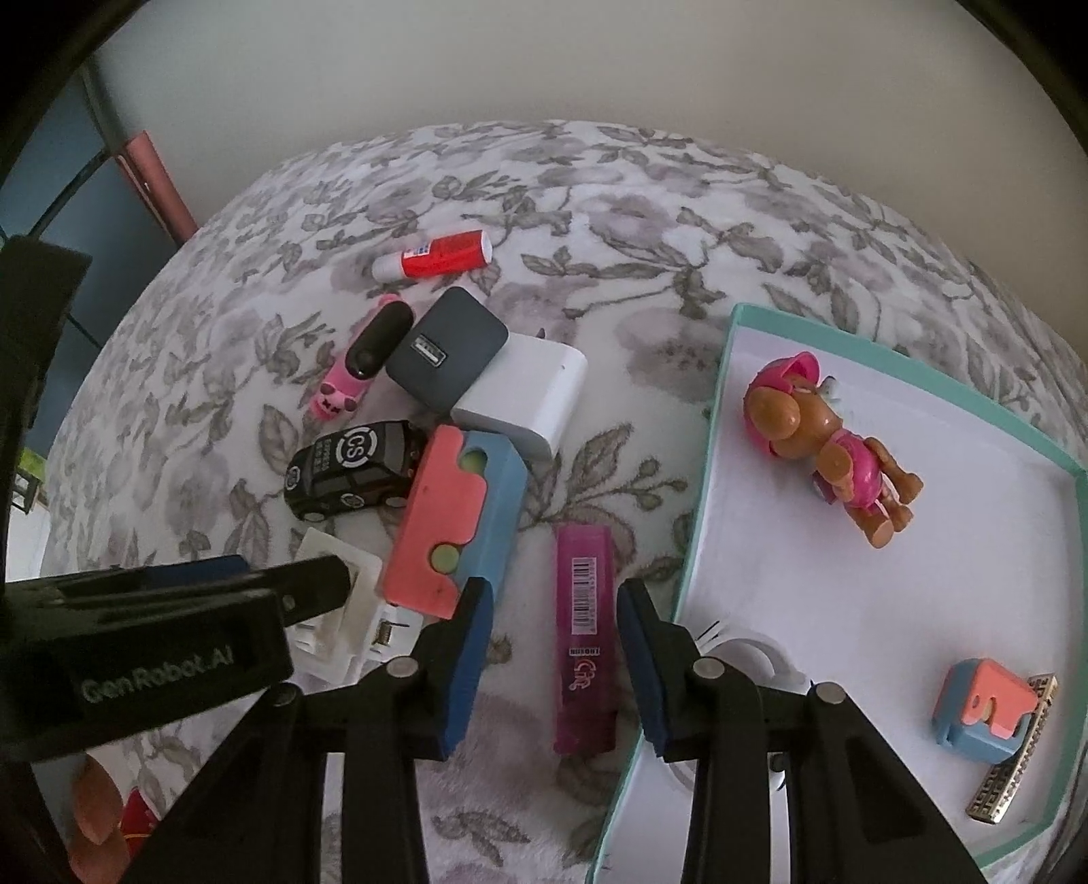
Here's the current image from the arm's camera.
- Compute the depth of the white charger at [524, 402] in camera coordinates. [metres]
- 0.148 m
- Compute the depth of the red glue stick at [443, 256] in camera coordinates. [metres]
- 0.209 m
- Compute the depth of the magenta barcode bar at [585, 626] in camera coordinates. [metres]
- 0.131 m
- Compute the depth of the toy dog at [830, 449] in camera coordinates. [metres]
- 0.106 m
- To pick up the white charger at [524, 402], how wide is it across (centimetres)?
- 3.7 cm
